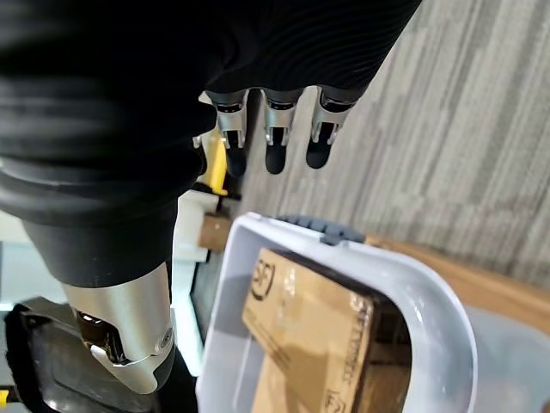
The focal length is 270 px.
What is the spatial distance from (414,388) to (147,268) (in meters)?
0.169

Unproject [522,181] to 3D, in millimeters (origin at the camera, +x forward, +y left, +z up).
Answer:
(447, -433, 67)

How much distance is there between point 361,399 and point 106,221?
247 millimetres

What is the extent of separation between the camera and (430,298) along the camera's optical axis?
0.165 metres

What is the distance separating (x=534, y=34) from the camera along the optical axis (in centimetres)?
44.3

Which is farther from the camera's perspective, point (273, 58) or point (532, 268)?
point (532, 268)

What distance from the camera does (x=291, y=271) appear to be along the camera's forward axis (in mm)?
326

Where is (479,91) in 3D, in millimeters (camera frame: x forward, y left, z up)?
(519, -420, 250)

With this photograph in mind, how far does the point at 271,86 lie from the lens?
3.43 inches

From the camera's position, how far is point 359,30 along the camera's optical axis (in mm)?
68

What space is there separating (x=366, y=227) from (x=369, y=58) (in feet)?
2.394

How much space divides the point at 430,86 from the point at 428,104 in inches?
1.59

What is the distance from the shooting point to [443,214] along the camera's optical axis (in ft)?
1.853

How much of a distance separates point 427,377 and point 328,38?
17.6 cm

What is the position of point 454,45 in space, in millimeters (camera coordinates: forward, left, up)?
(570, -407, 374)

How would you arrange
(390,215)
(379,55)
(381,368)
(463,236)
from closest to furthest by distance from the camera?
(379,55)
(381,368)
(463,236)
(390,215)

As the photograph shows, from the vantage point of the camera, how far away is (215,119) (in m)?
0.067

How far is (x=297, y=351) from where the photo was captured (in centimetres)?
29.8

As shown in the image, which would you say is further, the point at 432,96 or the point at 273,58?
the point at 432,96

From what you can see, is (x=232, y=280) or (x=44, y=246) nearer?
(x=44, y=246)

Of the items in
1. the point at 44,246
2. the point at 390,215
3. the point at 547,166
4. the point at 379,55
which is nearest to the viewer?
the point at 44,246

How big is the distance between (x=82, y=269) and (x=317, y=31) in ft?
0.260

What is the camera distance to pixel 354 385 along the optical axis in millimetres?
220
